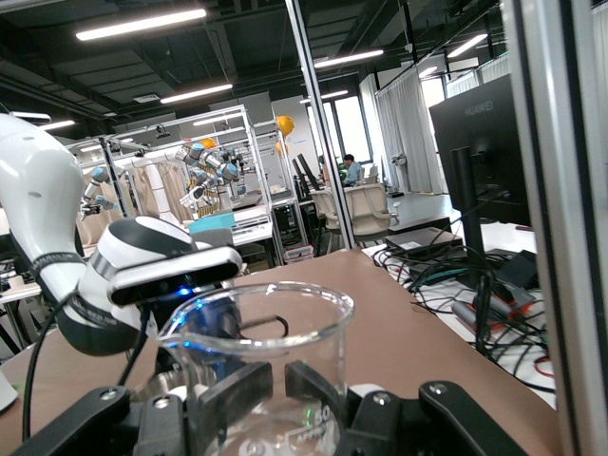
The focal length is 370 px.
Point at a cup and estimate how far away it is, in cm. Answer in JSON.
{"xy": [258, 349], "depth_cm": 9.2}
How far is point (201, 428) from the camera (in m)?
0.094
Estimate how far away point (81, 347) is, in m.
0.418
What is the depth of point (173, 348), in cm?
10.2
